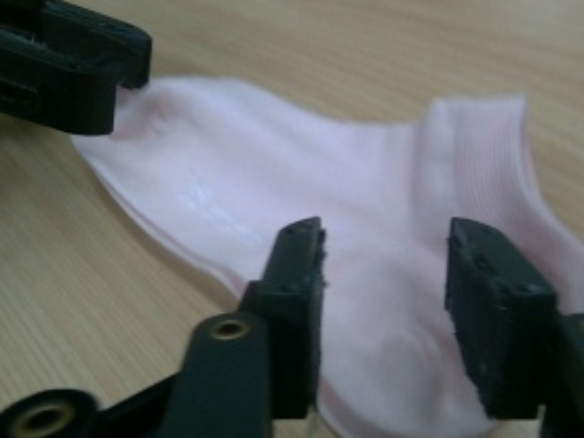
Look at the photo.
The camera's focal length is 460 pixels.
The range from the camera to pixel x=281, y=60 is 20.1 centimetres.
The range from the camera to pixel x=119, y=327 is 14.6 centimetres.
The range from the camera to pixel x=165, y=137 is 17.3 centimetres.
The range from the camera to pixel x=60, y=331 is 15.2 centimetres.
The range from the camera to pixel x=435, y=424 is 8.5 centimetres.
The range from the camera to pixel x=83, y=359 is 14.4 centimetres.
